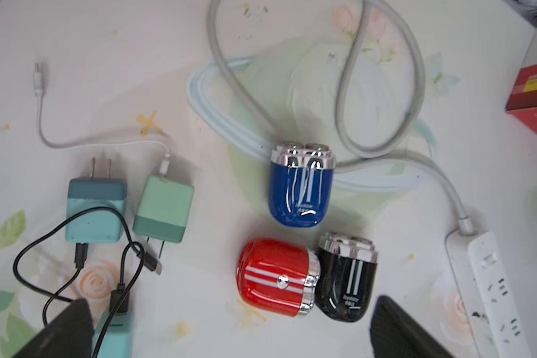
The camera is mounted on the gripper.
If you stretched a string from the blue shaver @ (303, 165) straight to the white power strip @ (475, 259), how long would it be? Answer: 21.4 cm
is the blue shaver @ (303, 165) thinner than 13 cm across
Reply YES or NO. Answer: YES
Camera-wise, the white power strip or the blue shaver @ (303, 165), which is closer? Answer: the blue shaver
